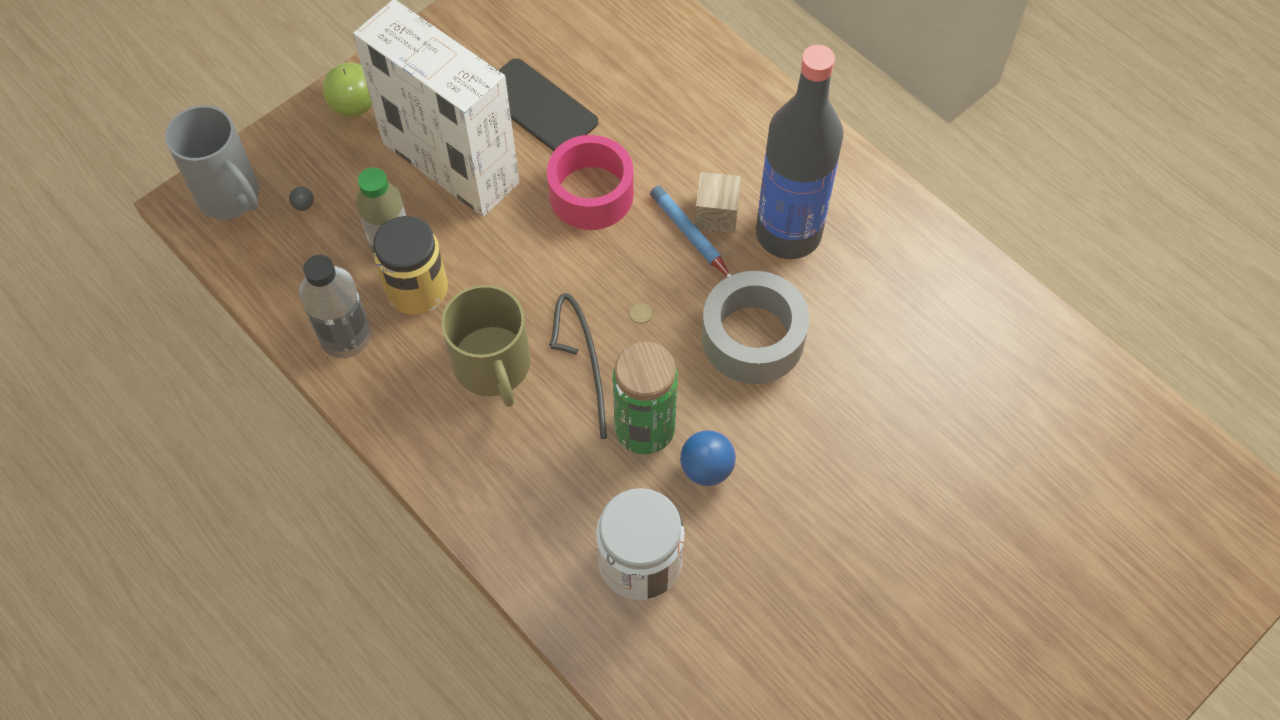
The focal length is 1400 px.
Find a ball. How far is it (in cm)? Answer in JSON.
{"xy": [301, 198], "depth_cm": 158.0}
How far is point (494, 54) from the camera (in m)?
1.707
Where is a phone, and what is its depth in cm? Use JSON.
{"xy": [544, 106], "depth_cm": 166.0}
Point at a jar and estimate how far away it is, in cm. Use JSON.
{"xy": [410, 265], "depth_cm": 145.0}
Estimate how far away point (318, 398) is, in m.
1.492
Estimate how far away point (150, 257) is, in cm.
252.0
